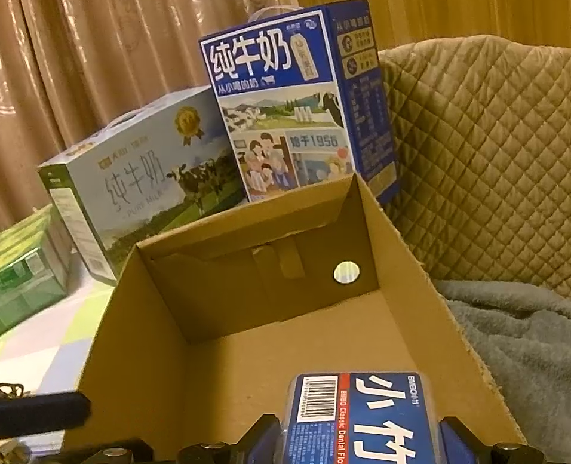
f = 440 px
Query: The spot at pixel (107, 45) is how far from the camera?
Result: 54.9 inches
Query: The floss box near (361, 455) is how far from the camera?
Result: 4.2 inches
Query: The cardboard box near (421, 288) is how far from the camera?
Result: 9.7 inches
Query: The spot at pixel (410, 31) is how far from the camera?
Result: 24.3 inches
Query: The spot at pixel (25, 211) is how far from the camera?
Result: 64.5 inches
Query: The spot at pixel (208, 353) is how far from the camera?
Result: 17.0 inches
